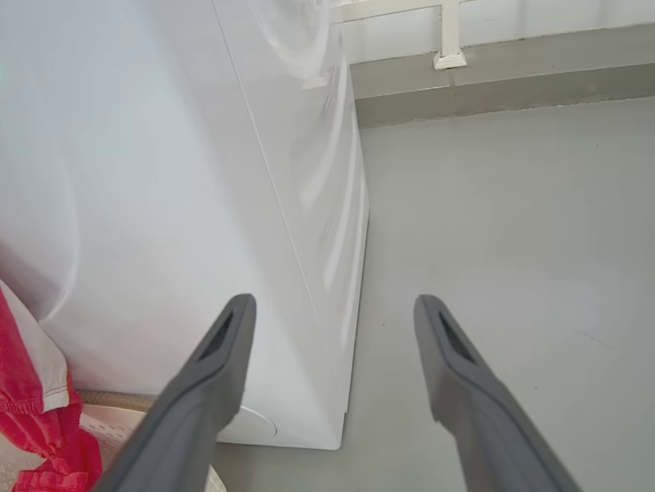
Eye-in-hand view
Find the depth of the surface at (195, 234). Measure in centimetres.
21.7 cm
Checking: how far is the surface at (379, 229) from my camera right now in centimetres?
68.8 cm
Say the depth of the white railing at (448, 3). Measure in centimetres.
86.4 cm
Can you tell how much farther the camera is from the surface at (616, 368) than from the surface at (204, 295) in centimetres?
19.2 cm
